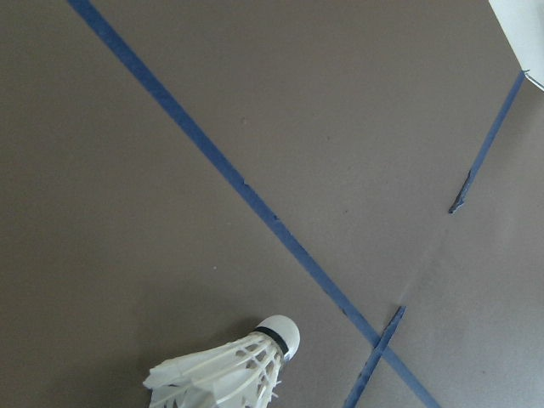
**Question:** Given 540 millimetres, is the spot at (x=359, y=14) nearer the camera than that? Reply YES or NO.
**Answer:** YES

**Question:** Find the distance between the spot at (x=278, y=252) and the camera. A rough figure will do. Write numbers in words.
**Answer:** two hundred sixty-four millimetres

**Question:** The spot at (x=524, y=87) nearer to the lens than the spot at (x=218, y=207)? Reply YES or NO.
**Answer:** NO

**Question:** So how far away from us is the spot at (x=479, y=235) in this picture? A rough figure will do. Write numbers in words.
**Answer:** three hundred eighty-four millimetres

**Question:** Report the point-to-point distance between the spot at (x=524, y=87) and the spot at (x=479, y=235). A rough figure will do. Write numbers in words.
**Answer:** one hundred ninety-six millimetres

